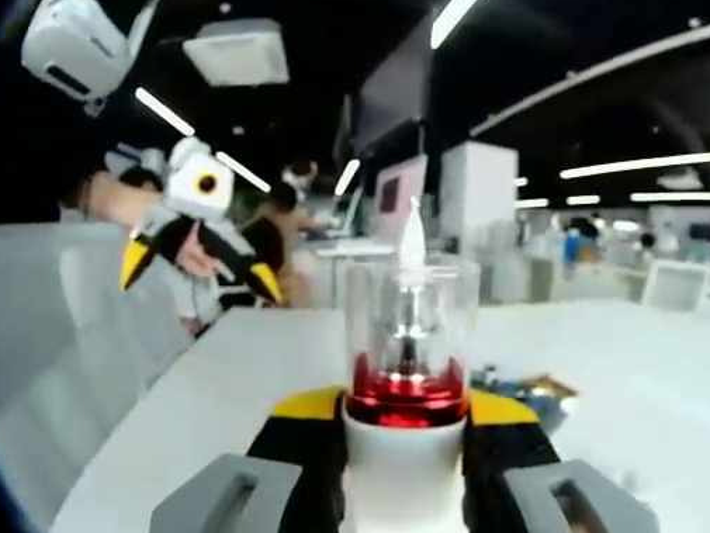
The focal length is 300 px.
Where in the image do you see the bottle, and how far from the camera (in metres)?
(409, 325), 0.080 metres

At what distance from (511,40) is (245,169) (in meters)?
4.770

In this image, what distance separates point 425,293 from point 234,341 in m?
0.421

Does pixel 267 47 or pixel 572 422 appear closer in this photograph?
pixel 572 422

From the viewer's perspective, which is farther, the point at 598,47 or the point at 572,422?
the point at 598,47

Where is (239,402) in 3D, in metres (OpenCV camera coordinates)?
(-0.122, 0.137, 0.266)

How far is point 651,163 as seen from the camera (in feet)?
8.958

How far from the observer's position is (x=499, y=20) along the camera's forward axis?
67.74 inches

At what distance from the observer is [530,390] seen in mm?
279

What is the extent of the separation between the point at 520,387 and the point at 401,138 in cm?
68.2

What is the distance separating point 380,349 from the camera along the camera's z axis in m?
0.082

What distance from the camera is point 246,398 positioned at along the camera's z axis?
0.907 feet

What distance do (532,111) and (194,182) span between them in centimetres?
439.5

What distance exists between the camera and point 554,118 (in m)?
3.112

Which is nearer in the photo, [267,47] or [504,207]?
[267,47]

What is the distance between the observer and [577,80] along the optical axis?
1.953m

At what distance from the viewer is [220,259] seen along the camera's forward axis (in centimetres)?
31.8

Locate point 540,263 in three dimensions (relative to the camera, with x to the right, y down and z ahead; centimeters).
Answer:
(214.6, -1.7, 300.0)
